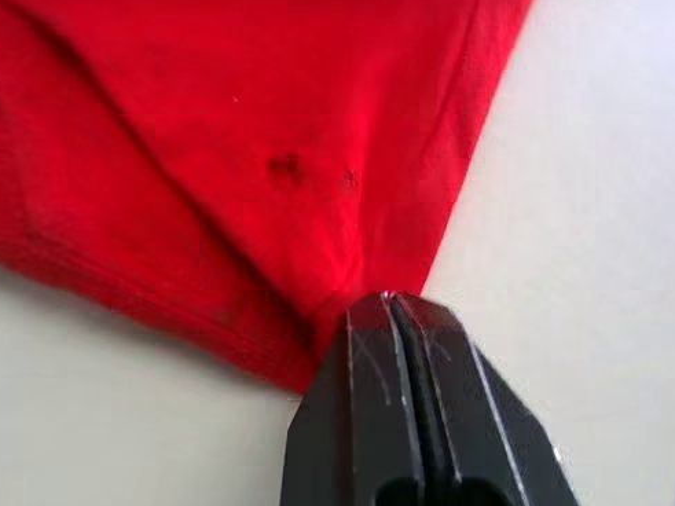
How far back from the lens is the spot at pixel column 96, row 477? Tell me briefly.
About 8.7 cm.
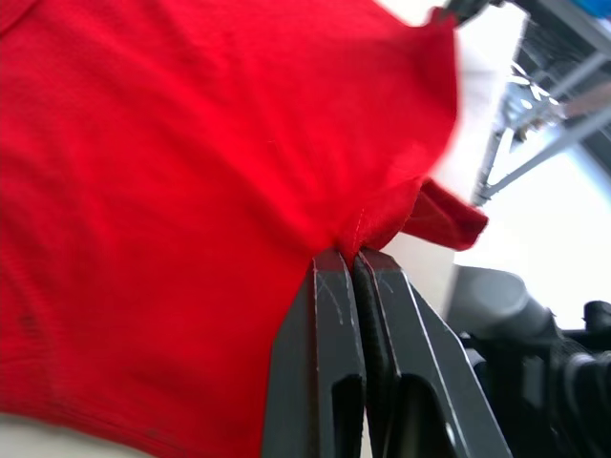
How far back from the lens is the spot at pixel column 86, row 124? Tell me briefly.
About 18.5 cm.
